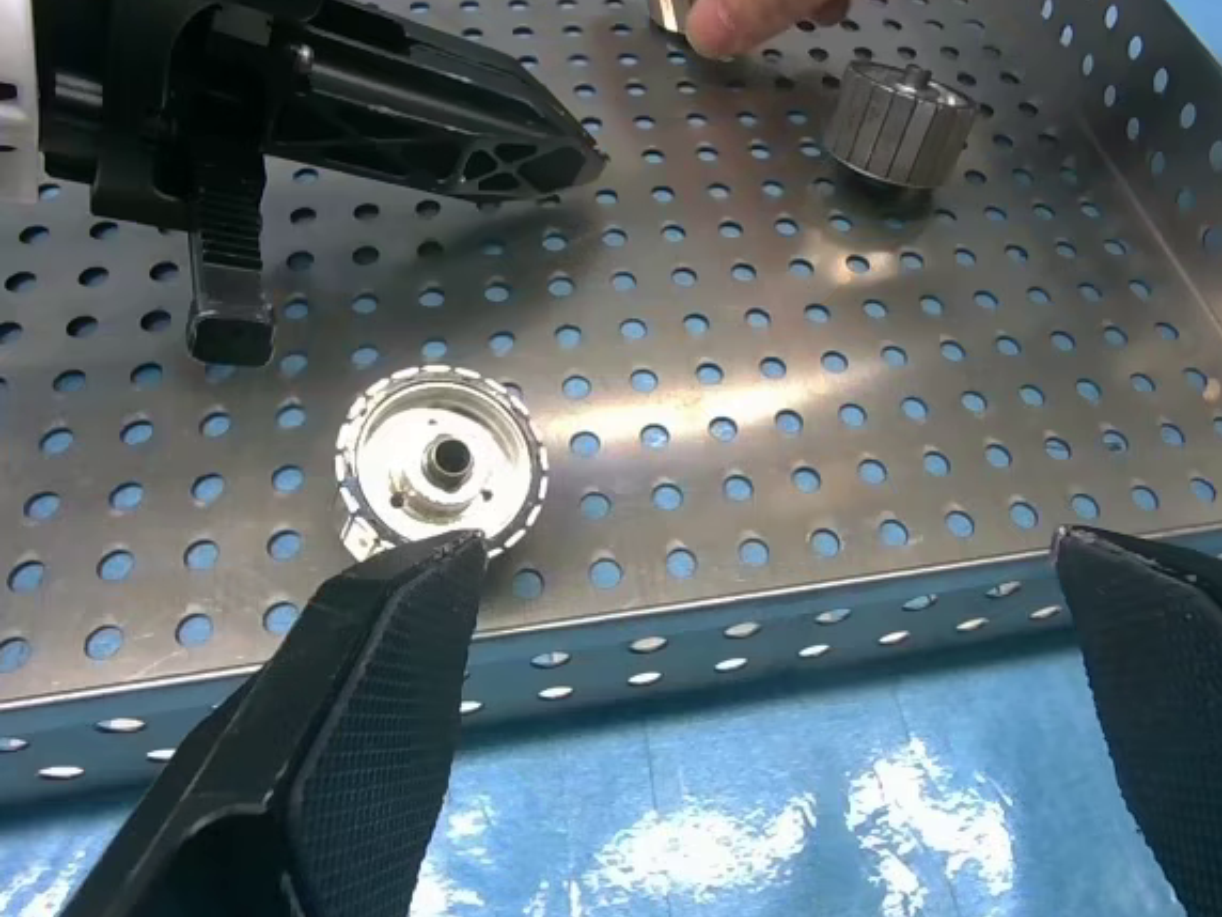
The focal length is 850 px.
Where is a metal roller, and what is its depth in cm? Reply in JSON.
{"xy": [900, 127], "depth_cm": 21.0}
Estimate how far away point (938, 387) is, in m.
0.201
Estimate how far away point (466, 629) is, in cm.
9.8
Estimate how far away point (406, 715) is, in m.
0.077
